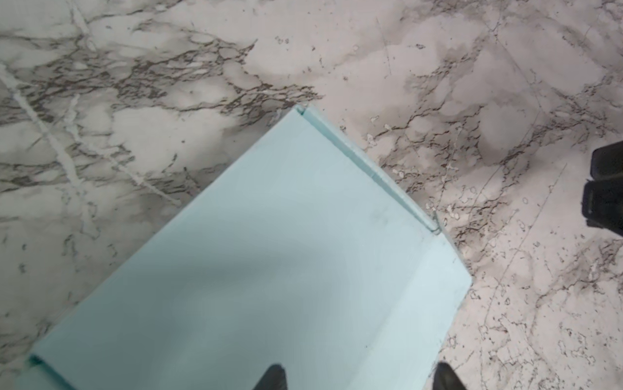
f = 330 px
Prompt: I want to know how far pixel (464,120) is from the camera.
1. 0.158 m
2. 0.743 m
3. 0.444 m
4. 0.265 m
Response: 4

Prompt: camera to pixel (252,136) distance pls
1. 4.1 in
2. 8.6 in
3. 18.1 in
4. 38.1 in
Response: 2

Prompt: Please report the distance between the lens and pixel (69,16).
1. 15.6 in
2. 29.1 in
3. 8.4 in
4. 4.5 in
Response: 3

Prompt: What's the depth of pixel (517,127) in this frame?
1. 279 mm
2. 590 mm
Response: 1

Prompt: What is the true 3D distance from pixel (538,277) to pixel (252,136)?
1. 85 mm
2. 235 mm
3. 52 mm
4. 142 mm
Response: 2

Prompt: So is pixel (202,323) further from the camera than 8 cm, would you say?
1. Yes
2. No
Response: 1

